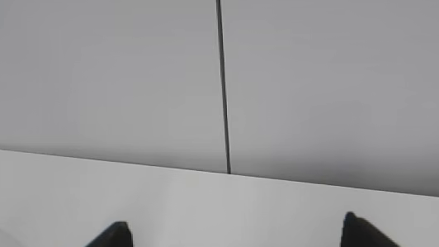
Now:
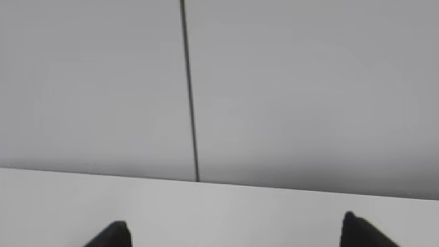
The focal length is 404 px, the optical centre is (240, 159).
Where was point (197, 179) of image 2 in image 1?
[228, 171]
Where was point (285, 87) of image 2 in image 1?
[317, 83]
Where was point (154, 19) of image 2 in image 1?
[190, 15]
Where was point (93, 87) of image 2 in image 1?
[130, 80]
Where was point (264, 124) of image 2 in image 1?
[295, 119]
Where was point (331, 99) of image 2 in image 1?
[363, 95]
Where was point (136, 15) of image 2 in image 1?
[173, 11]
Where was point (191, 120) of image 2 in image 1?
[222, 113]
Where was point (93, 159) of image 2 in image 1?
[128, 150]
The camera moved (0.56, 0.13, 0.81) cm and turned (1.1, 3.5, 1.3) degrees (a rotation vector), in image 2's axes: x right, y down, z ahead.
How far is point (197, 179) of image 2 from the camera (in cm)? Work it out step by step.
Match in image 1: (228, 171)
Lens distortion: small
Corrected for the turn = (228, 171) rotated by (-1.1, -3.5, -1.3) degrees = (204, 179)
Shift in x = 204 - 197 = 7 px, too small to triangulate
Estimated depth: about 53.2 cm
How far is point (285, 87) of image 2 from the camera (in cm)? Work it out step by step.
Match in image 1: (317, 83)
Lens distortion: small
Corrected for the turn = (317, 83) rotated by (-1.1, -3.5, -1.3) degrees = (290, 90)
Shift in x = 290 - 285 = 5 px, too small to triangulate
Estimated depth: about 42.1 cm
